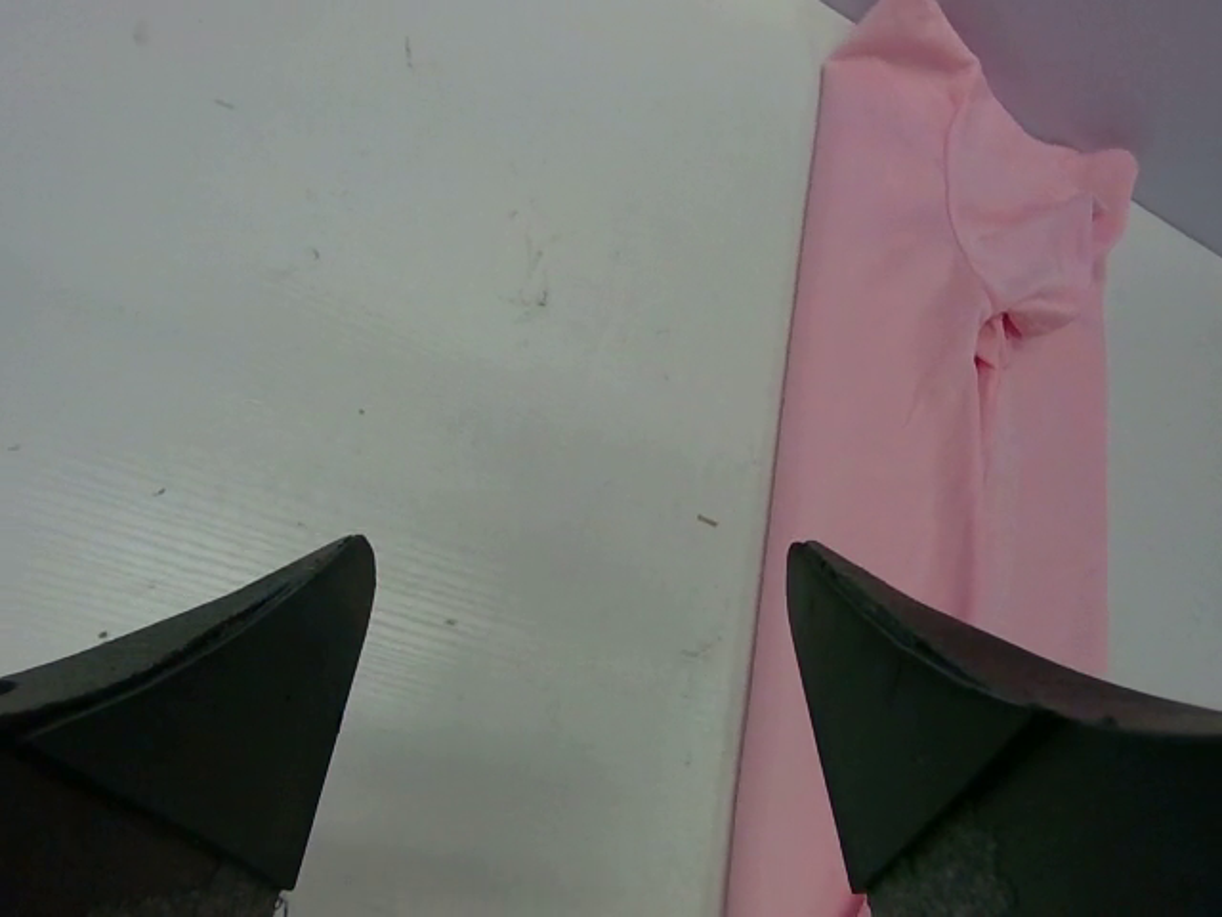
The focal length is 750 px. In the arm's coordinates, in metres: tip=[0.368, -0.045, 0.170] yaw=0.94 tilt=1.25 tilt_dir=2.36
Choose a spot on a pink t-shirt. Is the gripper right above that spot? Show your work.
Pink t-shirt: at (944, 444)
Spot straight below the gripper: (436, 633)
Error right in the image ≈ 0.265 m
Error up in the image ≈ 0.114 m
Image right, in the arm's axes = (cos(yaw), sin(yaw)) = (cos(0.94), sin(0.94)) = (0.590, 0.808)
Image up, in the arm's axes = (-sin(yaw), cos(yaw)) = (-0.808, 0.590)
Move = error right * image right + error up * image up = 0.265 * (0.590, 0.808) + 0.114 * (-0.808, 0.590) = (0.064, 0.281) m
New position = tip + move = (0.368, -0.045) + (0.064, 0.281) = (0.432, 0.236) m
Distance to move = sqrt(0.064^2 + 0.281^2) = 0.288 m
Lined up (within 0.02 m)? 0.288 >= 0.02, so no
